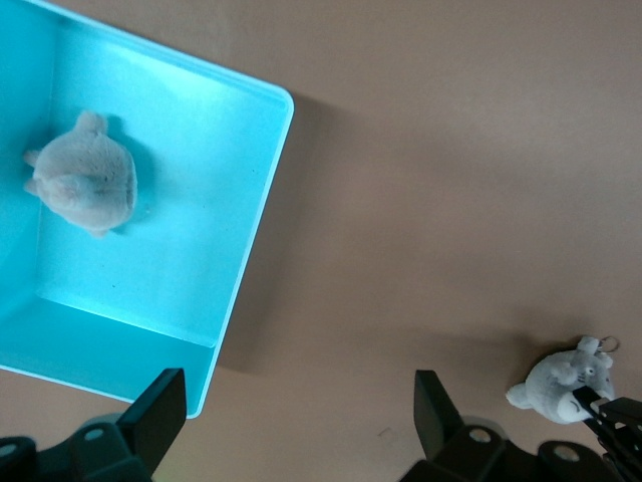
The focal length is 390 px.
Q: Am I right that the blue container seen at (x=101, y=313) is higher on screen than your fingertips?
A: yep
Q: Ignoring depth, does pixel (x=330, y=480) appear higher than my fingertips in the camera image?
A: nope
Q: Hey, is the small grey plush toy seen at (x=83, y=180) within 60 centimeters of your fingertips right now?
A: yep
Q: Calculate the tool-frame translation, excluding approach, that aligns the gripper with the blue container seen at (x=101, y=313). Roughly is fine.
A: 25 centimeters left; 4 centimeters down
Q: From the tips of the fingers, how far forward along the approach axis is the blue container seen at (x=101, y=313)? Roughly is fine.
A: about 29 centimeters
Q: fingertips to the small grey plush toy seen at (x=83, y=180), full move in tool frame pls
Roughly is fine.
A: 19 centimeters left; 10 centimeters up; 16 centimeters forward
